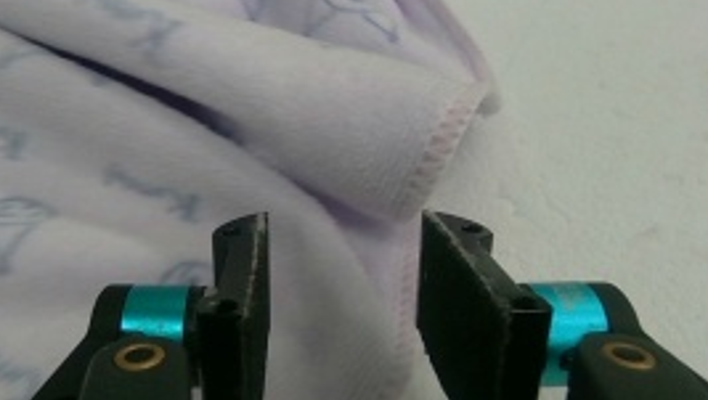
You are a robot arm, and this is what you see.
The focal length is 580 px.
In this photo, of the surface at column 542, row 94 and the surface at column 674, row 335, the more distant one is the surface at column 542, row 94.
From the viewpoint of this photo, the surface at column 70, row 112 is 146 mm away.
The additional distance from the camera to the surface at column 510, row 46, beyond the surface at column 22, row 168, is 56 mm.
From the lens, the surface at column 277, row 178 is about 133 mm away.
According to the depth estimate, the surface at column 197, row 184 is 130 mm from the camera.
